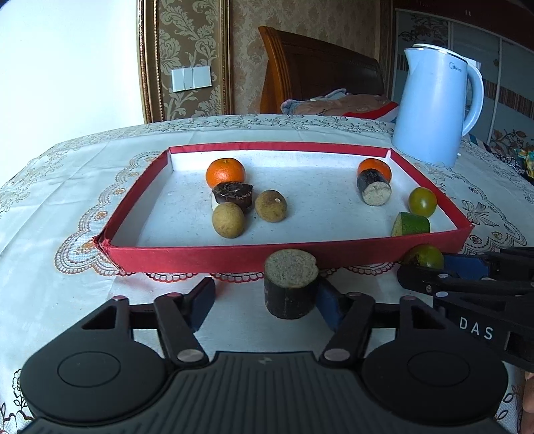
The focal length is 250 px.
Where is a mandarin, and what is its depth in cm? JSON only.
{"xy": [223, 169], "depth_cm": 25.2}
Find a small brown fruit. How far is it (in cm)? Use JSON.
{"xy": [271, 205], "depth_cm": 21.5}
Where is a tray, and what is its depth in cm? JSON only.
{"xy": [160, 229], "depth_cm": 21.9}
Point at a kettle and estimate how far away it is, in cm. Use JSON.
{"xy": [431, 125], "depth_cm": 36.0}
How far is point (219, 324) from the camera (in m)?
0.146
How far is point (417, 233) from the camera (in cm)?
17.7
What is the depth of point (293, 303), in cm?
13.6
